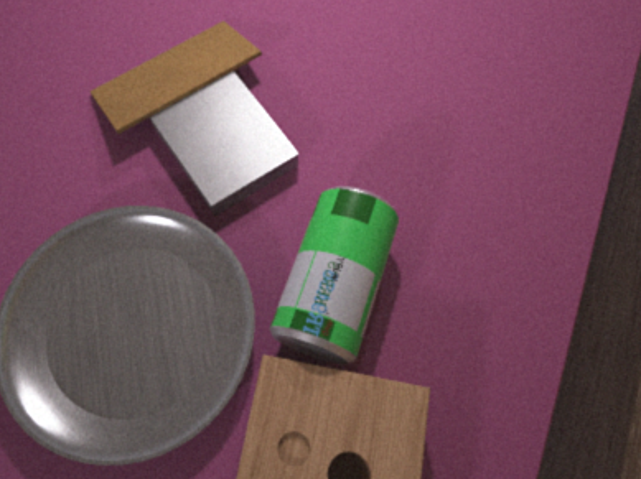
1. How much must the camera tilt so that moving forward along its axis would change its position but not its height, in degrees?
69 deg.
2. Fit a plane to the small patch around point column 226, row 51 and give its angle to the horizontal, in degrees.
19 deg.
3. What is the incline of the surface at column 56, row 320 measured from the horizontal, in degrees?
1 deg.
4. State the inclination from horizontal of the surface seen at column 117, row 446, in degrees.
34 deg.
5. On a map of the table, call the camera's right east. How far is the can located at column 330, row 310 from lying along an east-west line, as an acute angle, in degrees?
71 deg.
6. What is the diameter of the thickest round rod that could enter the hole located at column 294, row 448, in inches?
0.9 in.
